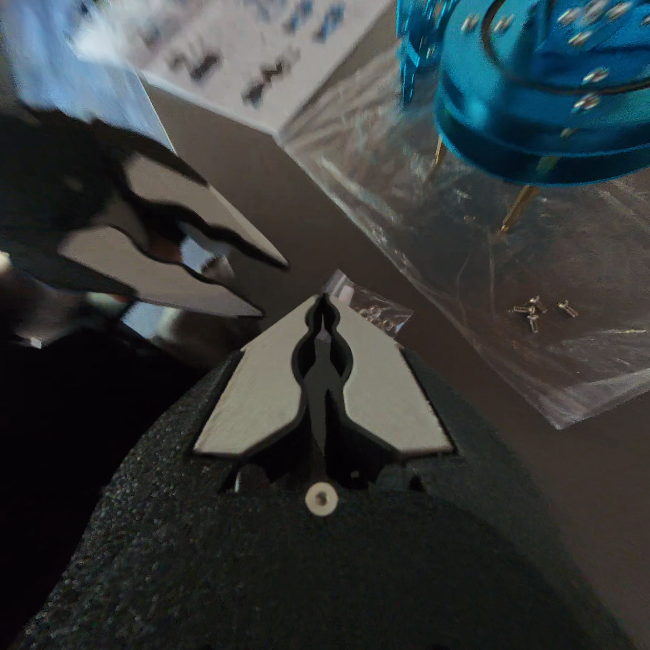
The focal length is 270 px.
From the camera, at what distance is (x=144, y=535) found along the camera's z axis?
5.0 cm

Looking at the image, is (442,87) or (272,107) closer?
(442,87)

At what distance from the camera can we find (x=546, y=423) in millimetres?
140

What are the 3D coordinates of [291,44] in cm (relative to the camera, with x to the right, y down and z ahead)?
(-3.4, -28.2, 27.5)

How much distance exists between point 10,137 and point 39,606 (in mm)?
245

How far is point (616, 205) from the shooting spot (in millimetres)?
164

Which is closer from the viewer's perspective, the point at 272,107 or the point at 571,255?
the point at 571,255

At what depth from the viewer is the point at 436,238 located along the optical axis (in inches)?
7.20

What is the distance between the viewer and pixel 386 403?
7.5cm

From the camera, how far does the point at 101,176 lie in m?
0.151

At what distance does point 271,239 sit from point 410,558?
0.205 m

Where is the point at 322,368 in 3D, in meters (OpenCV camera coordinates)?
(-0.001, 0.028, 0.174)

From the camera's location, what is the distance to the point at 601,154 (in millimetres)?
111

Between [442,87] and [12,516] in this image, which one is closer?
[442,87]

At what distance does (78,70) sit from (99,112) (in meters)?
0.589

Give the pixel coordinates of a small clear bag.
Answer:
[379,312]

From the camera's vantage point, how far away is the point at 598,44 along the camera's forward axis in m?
0.104

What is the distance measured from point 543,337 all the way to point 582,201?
9.3 cm
